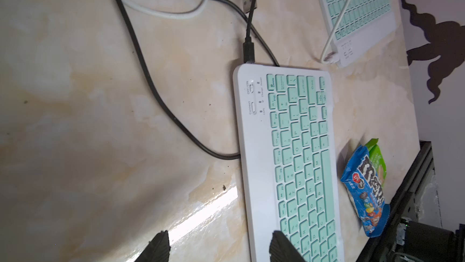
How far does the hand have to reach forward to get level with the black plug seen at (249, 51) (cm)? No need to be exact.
Roughly 11 centimetres ahead of the tips.
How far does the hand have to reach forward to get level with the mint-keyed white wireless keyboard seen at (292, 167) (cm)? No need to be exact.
Roughly 10 centimetres ahead of the tips.
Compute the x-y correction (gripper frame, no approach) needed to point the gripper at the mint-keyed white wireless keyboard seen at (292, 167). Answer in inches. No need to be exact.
It's 3 inches to the right and 1 inch down.
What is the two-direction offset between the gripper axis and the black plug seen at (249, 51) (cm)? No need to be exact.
To center the black plug seen at (249, 51) on the tool axis, the gripper moves 3 centimetres to the right and 8 centimetres up.
